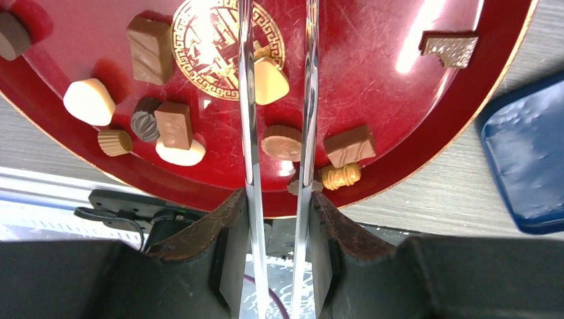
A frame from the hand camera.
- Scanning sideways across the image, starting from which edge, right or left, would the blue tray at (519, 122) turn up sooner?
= right
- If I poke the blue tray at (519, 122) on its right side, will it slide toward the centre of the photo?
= yes
